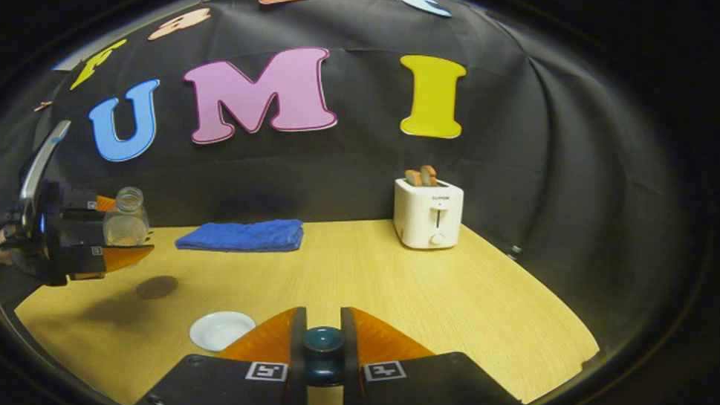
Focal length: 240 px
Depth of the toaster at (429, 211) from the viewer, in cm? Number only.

48.7

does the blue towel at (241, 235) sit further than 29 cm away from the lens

Yep.

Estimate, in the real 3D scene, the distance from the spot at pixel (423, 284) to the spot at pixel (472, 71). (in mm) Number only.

617

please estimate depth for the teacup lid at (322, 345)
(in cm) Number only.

9.0

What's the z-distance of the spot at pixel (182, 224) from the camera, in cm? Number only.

60.5

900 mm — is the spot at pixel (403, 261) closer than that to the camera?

Yep.

